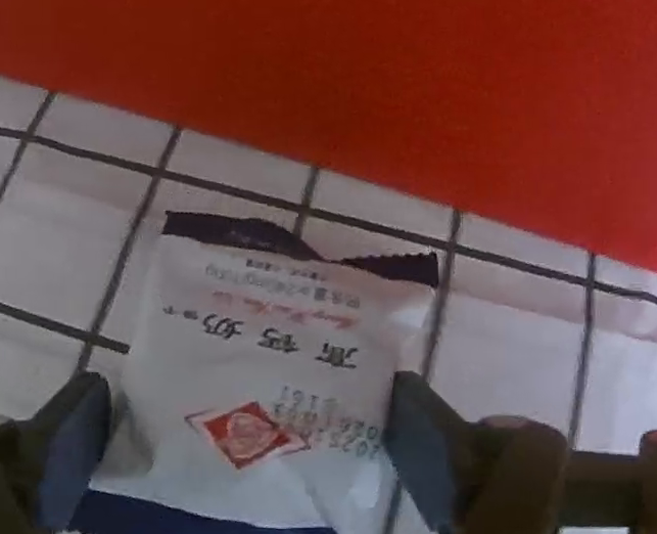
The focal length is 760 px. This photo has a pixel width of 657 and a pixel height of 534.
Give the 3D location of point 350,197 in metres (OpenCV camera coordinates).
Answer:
(0.006, -0.018, 0.194)

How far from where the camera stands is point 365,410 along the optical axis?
0.454 feet

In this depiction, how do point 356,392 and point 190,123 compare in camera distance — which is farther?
point 190,123

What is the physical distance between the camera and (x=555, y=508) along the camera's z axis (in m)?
0.077

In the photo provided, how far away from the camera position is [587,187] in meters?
0.166

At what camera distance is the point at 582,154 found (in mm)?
154

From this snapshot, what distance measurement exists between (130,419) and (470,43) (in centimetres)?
9.3

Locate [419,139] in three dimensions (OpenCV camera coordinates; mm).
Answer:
(21, -28, 169)

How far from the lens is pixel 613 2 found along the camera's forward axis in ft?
0.363

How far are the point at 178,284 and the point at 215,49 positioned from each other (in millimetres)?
52

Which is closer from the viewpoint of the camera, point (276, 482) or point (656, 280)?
point (276, 482)

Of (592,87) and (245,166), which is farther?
(245,166)

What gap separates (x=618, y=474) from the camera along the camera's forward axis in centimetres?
8.5

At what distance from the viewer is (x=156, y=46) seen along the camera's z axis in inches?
6.46

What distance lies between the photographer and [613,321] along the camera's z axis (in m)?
0.187

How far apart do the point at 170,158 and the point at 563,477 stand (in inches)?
5.50

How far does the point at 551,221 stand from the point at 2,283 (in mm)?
137

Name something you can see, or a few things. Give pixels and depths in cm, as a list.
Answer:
- white packet [266,384]: 13.8 cm
- red box [368,4]: 13.0 cm
